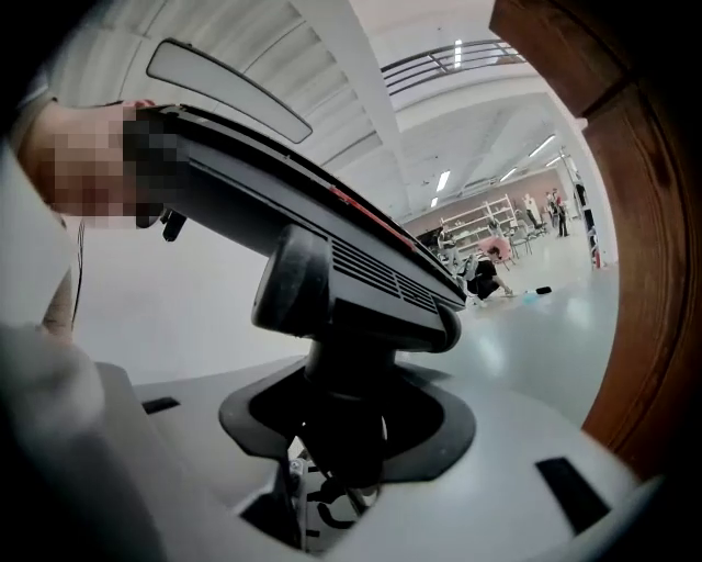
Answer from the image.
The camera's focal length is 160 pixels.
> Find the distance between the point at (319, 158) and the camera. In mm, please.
It's roughly 1867 millimetres from the lens.
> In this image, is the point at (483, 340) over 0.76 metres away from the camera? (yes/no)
Yes
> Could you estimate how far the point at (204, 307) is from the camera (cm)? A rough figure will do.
Roughly 69 centimetres from the viewpoint.
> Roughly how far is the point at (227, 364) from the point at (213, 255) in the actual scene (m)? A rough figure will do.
Approximately 0.62 metres.
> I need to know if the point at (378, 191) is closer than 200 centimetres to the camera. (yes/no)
No
